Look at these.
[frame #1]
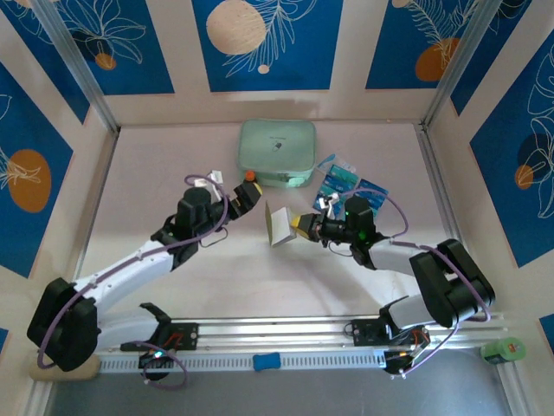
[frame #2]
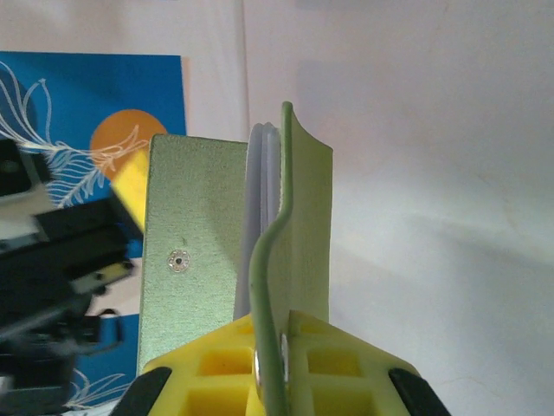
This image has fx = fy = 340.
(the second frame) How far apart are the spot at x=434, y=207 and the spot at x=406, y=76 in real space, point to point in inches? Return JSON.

{"value_in": 3.3}

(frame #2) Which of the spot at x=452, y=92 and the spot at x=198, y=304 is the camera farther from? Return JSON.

{"value": "spot at x=452, y=92"}

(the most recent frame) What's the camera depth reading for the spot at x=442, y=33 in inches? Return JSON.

{"value_in": 7.1}

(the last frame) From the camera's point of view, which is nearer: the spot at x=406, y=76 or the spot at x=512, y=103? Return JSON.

{"value": "spot at x=512, y=103"}

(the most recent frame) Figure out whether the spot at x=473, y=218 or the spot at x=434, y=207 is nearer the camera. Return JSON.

{"value": "spot at x=473, y=218"}

